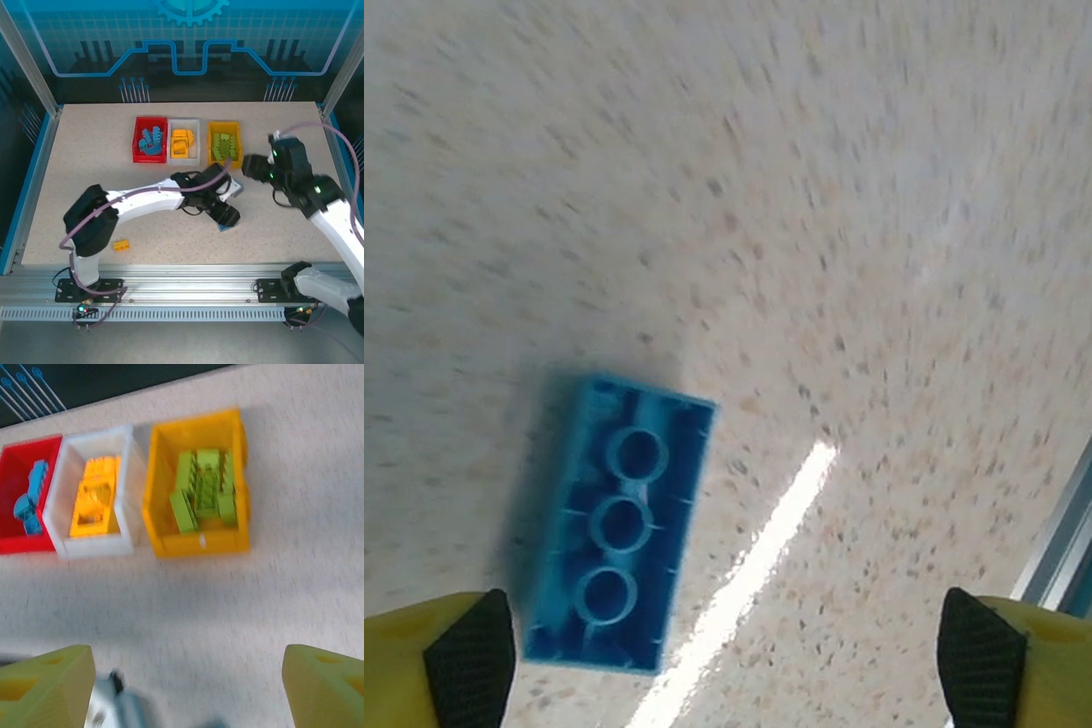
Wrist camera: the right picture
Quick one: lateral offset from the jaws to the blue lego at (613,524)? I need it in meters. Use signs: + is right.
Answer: -0.026
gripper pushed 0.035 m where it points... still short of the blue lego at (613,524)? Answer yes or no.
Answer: yes
